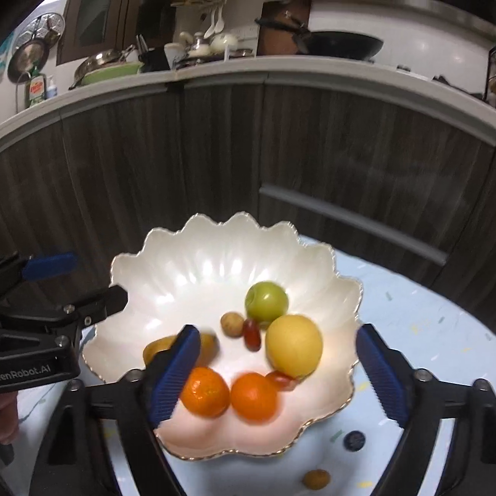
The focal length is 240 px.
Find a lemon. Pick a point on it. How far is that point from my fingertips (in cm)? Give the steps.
Where the fingertips would meet: pixel (279, 328), depth ~ 12.9 cm
Lemon: pixel (294, 345), depth ~ 19.8 cm
Ahead = object depth - fingertip depth = 19.8 - 12.9 = 6.9 cm
Right of the fingertips ~ 1.4 cm
Down from the fingertips ~ 3.6 cm
Straight-line distance = sqrt(ahead**2 + right**2 + down**2) = sqrt(6.9**2 + 1.4**2 + 3.6**2) = 7.9 cm
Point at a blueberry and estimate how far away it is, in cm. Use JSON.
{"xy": [353, 441], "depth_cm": 16.5}
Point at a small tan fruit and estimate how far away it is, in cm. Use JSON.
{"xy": [231, 324], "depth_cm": 23.7}
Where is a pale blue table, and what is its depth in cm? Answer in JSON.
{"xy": [427, 324], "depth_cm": 27.6}
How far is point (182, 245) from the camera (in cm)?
29.3
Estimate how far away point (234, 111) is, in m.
0.590
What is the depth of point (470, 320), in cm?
27.5
